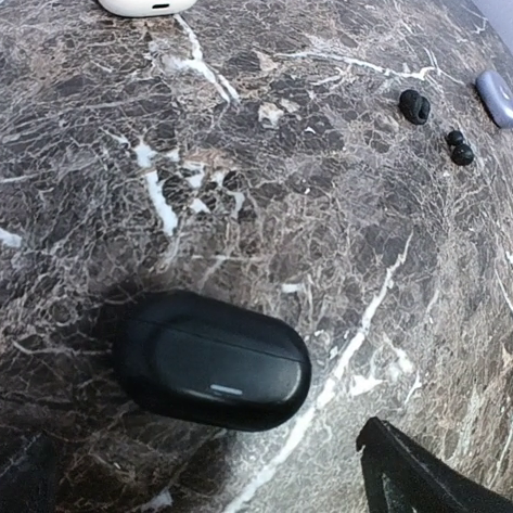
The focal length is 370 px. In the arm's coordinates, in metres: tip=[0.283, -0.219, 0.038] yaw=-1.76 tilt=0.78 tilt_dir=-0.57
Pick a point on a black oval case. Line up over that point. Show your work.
Black oval case: pixel (201, 360)
Going straight down, the gripper lands at: (183, 434)
Offset right in the picture ≈ -0.001 m
Offset up in the picture ≈ 0.026 m
Picture right, in the arm's axes = (cos(yaw), sin(yaw)) = (cos(-1.76), sin(-1.76)) = (-0.188, -0.982)
Picture up, in the arm's axes = (-sin(yaw), cos(yaw)) = (0.982, -0.188)
Move = offset right × picture right + offset up × picture up = -0.001 × (-0.188, -0.982) + 0.026 × (0.982, -0.188) = (0.026, -0.004) m
Goal = tip + move = (0.283, -0.219) + (0.026, -0.004) = (0.309, -0.223) m
Length of the move = √(0.026² + (-0.004)²) = 0.026 m
Lined up already (within 0.02 m)? 0.026 ≥ 0.02, so no
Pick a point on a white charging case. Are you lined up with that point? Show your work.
White charging case: pixel (148, 9)
Going straight down, the gripper lands at: (183, 434)
Offset right in the picture ≈ -0.023 m
Offset up in the picture ≈ 0.179 m
Picture right, in the arm's axes = (cos(yaw), sin(yaw)) = (cos(-1.76), sin(-1.76)) = (-0.188, -0.982)
Picture up, in the arm's axes = (-sin(yaw), cos(yaw)) = (0.982, -0.188)
Move = offset right × picture right + offset up × picture up = -0.023 × (-0.188, -0.982) + 0.179 × (0.982, -0.188) = (0.180, -0.011) m
Goal = tip + move = (0.283, -0.219) + (0.180, -0.011) = (0.463, -0.230) m
Length of the move = √(0.180² + (-0.011)²) = 0.180 m
Lined up (within 0.02 m)? 0.180 ≥ 0.02, so no
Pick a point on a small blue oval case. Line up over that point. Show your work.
Small blue oval case: pixel (499, 100)
Going straight down, the gripper lands at: (183, 434)
Offset right in the picture ≈ 0.297 m
Offset up in the picture ≈ 0.235 m
Picture right, in the arm's axes = (cos(yaw), sin(yaw)) = (cos(-1.76), sin(-1.76)) = (-0.188, -0.982)
Picture up, in the arm's axes = (-sin(yaw), cos(yaw)) = (0.982, -0.188)
Move = offset right × picture right + offset up × picture up = 0.297 × (-0.188, -0.982) + 0.235 × (0.982, -0.188) = (0.175, -0.336) m
Goal = tip + move = (0.283, -0.219) + (0.175, -0.336) = (0.458, -0.555) m
Length of the move = √(0.175² + (-0.336)²) = 0.379 m
Lined up already (within 0.02 m)? 0.379 ≥ 0.02, so no
